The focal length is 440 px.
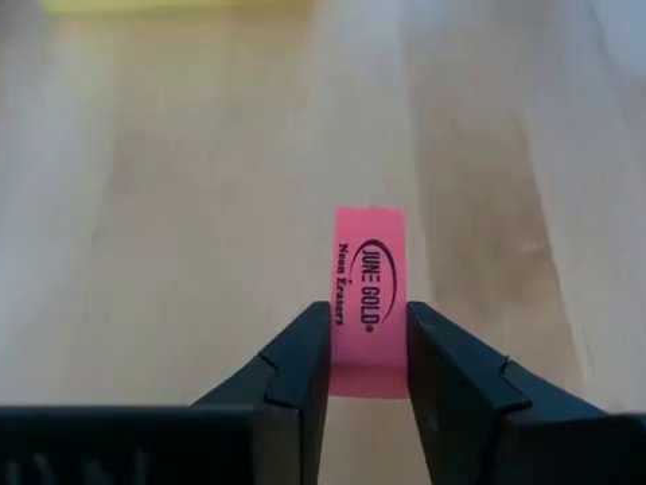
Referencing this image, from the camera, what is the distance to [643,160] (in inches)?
7.17

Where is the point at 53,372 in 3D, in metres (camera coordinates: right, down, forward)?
(-0.105, 0.050, 0.169)

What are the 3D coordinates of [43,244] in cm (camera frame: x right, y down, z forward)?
(-12.4, 0.1, 19.4)

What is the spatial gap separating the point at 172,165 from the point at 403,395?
0.153m

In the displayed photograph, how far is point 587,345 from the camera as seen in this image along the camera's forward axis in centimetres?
15.4

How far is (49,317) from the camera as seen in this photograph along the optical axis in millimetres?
179

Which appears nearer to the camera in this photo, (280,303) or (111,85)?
(280,303)

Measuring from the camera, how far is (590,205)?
0.176 metres

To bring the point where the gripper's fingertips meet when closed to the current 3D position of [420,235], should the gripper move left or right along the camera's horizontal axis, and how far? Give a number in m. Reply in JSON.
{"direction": "right", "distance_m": 0.028}

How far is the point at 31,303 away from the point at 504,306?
191mm

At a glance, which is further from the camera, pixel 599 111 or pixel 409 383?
pixel 599 111

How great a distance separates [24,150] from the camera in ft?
0.715

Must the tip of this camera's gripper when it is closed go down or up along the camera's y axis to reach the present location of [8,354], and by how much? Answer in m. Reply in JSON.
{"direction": "down", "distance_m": 0.025}

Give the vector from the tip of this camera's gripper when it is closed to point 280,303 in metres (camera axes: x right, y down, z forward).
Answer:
(-0.029, 0.004, 0.063)

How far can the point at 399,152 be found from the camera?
196 mm

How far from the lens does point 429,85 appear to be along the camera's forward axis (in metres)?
0.210

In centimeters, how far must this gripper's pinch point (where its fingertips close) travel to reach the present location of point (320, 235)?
7.8

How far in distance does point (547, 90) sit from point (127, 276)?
207mm

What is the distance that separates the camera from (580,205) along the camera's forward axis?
17.7 cm

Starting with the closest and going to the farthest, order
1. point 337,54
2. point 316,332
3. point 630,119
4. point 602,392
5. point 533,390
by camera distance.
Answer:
point 533,390
point 316,332
point 602,392
point 630,119
point 337,54

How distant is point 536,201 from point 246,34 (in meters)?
0.171

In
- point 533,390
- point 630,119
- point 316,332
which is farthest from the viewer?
point 630,119

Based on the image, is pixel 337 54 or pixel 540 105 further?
pixel 337 54

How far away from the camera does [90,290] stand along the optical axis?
18.3 centimetres

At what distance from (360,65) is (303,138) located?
5.2 cm

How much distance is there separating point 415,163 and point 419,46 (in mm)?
72

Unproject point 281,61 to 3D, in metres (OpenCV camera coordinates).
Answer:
(-0.021, -0.093, 0.226)
